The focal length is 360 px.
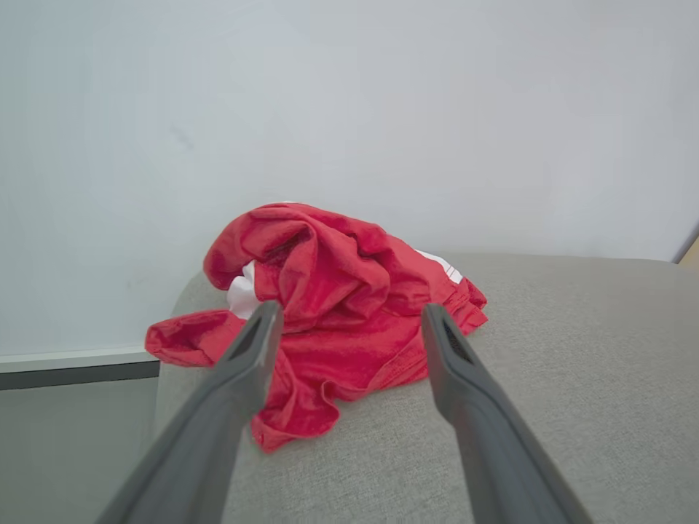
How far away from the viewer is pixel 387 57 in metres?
0.50

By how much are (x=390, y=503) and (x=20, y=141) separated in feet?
1.79

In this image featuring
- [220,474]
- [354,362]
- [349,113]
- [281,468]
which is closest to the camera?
[220,474]

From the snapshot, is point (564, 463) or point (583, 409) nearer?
point (564, 463)

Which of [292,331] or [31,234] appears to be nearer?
[292,331]

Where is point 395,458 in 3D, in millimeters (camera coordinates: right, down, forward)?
(28, 122, 209)

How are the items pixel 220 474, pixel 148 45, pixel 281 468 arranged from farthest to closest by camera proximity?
1. pixel 148 45
2. pixel 281 468
3. pixel 220 474

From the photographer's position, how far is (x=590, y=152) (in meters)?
0.69

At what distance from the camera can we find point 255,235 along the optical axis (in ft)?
0.80

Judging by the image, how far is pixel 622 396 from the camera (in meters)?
0.29

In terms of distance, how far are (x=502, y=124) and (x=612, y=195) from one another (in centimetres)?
38.3

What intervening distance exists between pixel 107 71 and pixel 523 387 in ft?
1.78

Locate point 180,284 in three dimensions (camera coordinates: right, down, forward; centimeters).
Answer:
(-27.4, 3.6, 56.9)

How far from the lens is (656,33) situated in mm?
594

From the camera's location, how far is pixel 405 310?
26.9 cm

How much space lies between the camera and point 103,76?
1.348 ft

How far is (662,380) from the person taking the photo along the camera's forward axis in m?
0.31

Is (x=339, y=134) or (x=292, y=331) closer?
(x=292, y=331)

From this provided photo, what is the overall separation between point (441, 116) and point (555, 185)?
31.3cm

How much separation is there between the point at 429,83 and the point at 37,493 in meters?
0.79

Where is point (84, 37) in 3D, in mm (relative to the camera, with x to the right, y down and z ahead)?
(-287, -244, 389)

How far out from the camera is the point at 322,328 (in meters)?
0.24

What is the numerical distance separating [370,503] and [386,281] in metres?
0.13
